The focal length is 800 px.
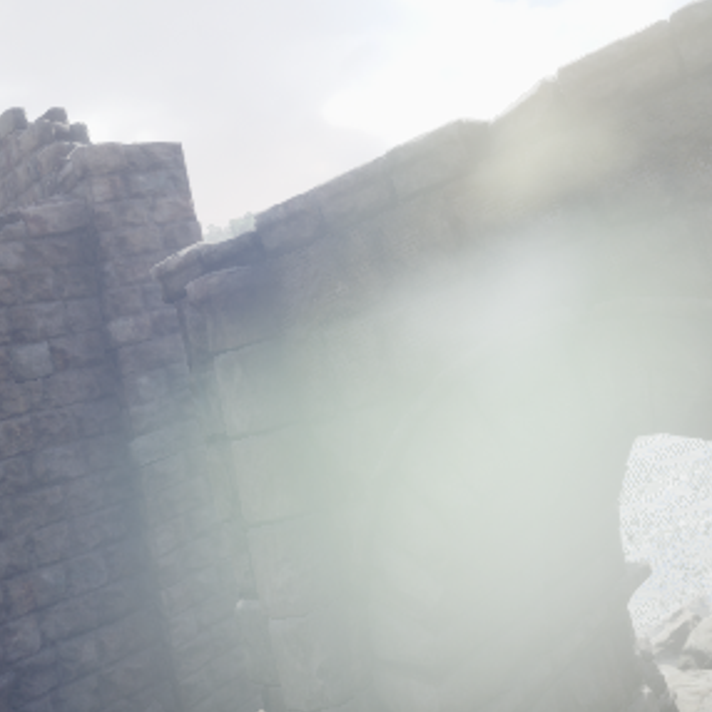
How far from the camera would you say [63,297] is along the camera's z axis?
1056 centimetres

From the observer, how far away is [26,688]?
998cm

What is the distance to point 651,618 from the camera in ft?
54.3

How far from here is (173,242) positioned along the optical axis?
36.3ft

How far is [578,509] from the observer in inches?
261

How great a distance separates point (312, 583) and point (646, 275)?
339cm

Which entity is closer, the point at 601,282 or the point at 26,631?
the point at 601,282

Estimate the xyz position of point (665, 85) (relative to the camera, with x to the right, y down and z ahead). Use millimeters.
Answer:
(1549, -1352, 3638)

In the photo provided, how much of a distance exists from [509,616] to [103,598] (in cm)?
586

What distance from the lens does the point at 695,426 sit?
12.9 ft

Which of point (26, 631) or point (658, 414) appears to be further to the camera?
point (26, 631)

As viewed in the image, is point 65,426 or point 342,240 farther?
point 65,426

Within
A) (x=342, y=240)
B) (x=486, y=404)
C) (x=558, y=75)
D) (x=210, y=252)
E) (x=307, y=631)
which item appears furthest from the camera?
(x=210, y=252)

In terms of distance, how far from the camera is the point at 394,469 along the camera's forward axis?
18.2 ft

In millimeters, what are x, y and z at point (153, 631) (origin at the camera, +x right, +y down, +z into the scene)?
(-2197, 3076, 10732)

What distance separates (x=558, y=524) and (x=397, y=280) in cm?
255

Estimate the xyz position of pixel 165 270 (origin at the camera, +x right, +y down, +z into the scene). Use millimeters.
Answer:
(-1505, -771, 7043)

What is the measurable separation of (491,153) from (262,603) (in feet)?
12.0

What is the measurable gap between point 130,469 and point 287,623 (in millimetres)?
5125

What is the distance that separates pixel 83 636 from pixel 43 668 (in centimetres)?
45

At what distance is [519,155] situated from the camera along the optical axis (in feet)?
14.4

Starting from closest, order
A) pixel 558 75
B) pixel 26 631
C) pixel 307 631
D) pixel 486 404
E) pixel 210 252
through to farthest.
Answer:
pixel 558 75 < pixel 486 404 < pixel 307 631 < pixel 210 252 < pixel 26 631

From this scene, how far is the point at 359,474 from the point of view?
19.2ft
